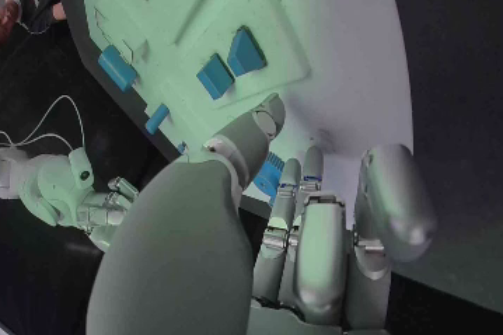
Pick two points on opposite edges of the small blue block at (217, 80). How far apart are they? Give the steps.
True size ≈ 2.2 cm
Opposite edges: (206, 63), (225, 92)
Size in the image = √((225 − 206)² + (92 − 63)²) = 35 px
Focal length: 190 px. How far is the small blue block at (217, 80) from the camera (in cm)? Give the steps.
Depth = focal length × true size / size in the image = 190 × 2.2 / 35 = 11.9 cm
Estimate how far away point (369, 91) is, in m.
0.082
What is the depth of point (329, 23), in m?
0.070
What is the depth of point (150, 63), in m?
0.204
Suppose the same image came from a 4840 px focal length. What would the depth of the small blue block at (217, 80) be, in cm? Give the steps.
Depth = focal length × true size / size in the image = 4840 × 2.2 / 35 = 304.2 cm
